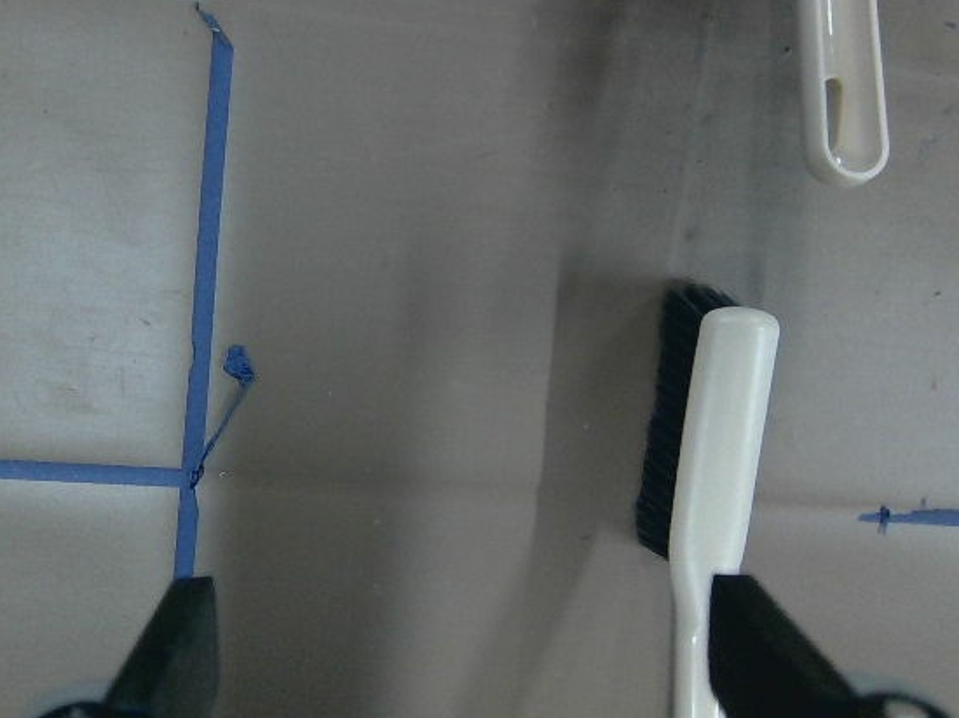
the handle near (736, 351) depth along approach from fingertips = 21.7cm
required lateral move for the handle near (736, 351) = right
